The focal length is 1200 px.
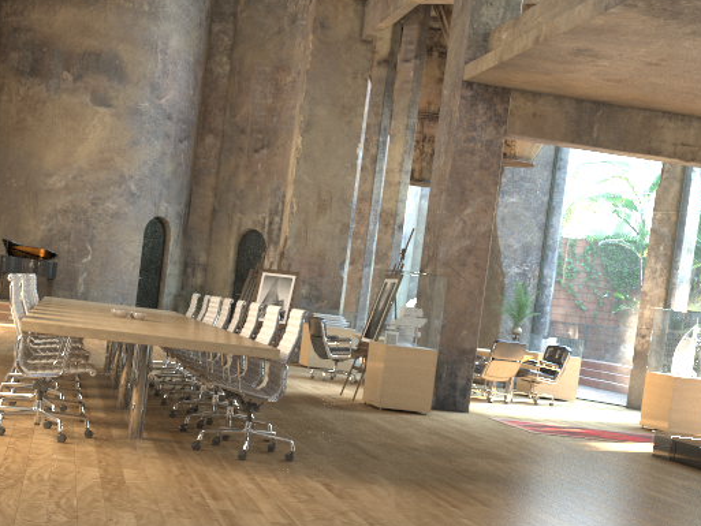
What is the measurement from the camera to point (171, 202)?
90.9ft

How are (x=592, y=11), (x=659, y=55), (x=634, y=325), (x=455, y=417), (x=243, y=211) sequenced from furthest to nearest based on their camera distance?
(x=634, y=325)
(x=243, y=211)
(x=455, y=417)
(x=659, y=55)
(x=592, y=11)

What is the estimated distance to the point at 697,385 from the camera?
15.0 metres

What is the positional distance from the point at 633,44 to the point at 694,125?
3.63 m

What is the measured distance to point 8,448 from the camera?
695 cm

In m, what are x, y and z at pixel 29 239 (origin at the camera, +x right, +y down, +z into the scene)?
(-7.10, -0.51, 26.32)

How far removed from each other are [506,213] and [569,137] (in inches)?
263

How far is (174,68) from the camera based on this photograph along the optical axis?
27461 millimetres

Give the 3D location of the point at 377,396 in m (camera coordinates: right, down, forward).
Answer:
(0.30, 1.48, 13.16)

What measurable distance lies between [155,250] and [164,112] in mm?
3133

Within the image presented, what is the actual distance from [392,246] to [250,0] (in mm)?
10612

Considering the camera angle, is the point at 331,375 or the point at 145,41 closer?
the point at 331,375

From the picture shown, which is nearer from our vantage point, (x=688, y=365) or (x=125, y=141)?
(x=125, y=141)

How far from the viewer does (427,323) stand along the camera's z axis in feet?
178

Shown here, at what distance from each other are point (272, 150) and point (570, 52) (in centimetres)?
1605

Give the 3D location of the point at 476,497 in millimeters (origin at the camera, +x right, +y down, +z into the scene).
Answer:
(778, 1457, 7400)

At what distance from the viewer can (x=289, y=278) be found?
19.2 meters

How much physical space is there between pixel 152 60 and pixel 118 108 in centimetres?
136

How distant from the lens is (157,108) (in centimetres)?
2717

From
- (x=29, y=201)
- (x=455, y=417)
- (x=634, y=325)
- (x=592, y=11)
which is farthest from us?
(x=634, y=325)

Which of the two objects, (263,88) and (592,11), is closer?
(592,11)

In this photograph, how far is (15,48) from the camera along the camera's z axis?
2683 cm

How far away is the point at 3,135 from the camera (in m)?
26.8
